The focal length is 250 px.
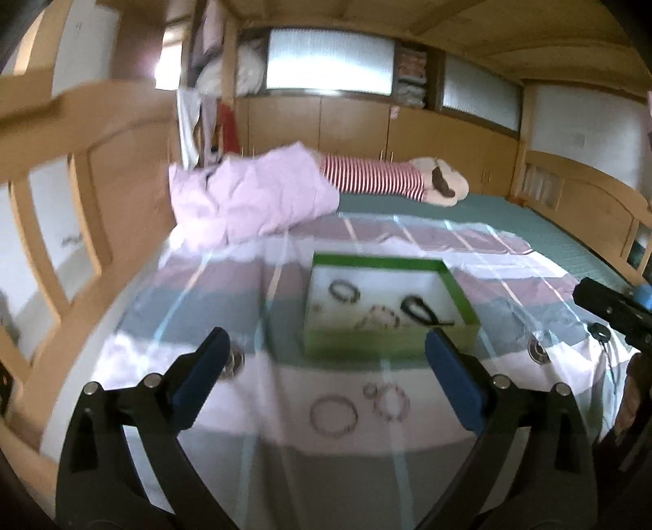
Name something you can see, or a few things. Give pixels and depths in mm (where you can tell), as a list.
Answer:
- dark beaded bracelet (343,290)
- dark looped strap (413,305): 463 mm
- plaid sheet (196,302): 441 mm
- thin bangle (333,415)
- green-rimmed box (454,289): 430 mm

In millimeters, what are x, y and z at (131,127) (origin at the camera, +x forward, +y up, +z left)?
(369, 289, 428)

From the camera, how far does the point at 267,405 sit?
273 millimetres

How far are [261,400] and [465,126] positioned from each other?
1682mm

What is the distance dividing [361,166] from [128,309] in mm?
1088

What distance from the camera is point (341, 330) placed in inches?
12.76

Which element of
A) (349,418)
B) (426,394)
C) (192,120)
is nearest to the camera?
(349,418)

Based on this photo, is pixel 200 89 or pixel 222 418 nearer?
pixel 222 418

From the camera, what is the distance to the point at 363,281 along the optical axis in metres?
0.52

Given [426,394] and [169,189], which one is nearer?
[426,394]

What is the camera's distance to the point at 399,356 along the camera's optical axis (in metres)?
0.36

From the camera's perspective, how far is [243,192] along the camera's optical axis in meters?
0.68

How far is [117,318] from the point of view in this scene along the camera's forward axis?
1.181 feet

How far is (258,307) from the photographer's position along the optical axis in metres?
0.43

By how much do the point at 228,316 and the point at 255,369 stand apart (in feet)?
0.43

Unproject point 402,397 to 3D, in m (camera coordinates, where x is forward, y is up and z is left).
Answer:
(0.301, -0.193, -0.107)

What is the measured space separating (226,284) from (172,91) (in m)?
0.57

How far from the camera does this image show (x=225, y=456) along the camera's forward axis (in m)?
0.21
